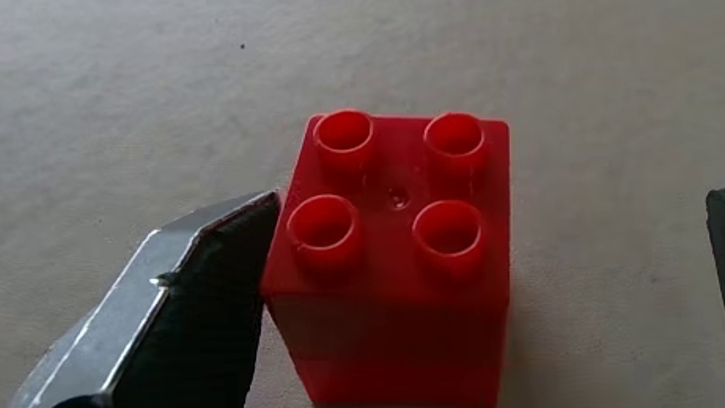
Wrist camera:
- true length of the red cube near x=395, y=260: 1.8 inches
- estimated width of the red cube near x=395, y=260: 1.3 inches
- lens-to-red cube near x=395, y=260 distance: 3.3 inches
